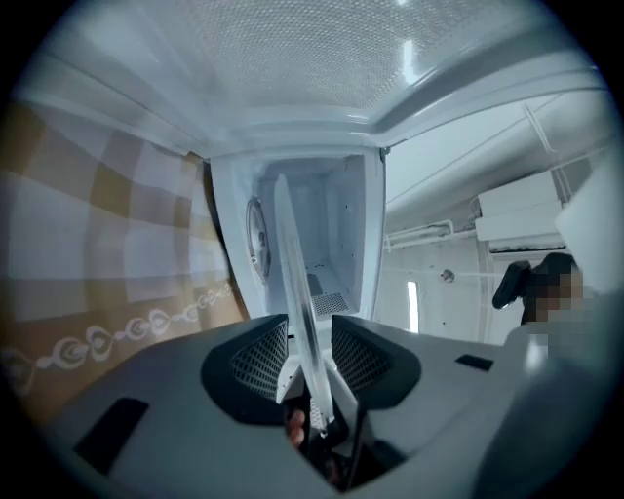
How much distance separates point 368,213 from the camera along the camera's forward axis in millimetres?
204

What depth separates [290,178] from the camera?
0.397 metres

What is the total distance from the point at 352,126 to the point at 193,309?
0.236 meters

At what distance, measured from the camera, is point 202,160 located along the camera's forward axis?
0.451ft

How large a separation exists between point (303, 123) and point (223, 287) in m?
0.227

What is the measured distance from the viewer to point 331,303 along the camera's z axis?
30.3 cm

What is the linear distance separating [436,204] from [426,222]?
1.702ft

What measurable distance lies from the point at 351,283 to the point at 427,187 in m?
1.691

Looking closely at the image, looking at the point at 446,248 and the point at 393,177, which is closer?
the point at 393,177

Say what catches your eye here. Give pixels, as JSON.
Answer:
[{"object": "plate", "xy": [290, 263]}]

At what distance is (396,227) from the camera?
3.033 meters

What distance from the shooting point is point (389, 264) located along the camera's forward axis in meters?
3.997

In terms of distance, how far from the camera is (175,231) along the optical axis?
101 mm

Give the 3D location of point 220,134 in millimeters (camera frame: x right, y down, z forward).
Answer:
(-85, -105, 104)

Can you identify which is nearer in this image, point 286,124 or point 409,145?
point 286,124

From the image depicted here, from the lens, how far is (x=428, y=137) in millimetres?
583

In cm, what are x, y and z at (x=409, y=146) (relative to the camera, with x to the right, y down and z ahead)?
(58.7, -60.6, 68.5)

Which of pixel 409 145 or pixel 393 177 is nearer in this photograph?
pixel 409 145
